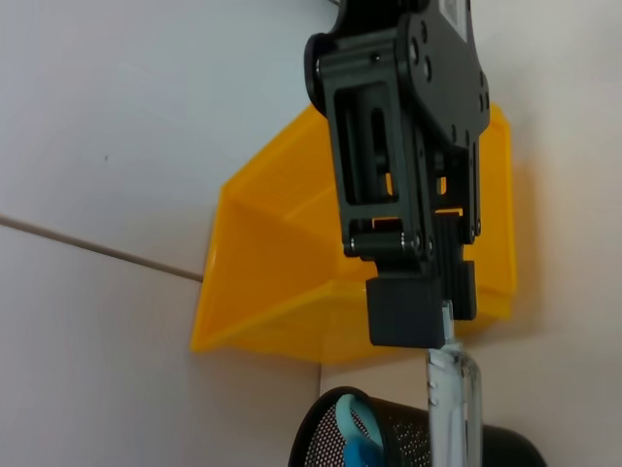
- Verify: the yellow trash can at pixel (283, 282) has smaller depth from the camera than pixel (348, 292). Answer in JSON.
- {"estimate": false}
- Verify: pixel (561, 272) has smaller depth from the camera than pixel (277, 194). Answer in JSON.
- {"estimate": true}
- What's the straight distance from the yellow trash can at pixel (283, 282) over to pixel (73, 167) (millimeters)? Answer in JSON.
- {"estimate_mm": 185}
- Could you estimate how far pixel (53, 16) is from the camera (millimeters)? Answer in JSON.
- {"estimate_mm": 503}
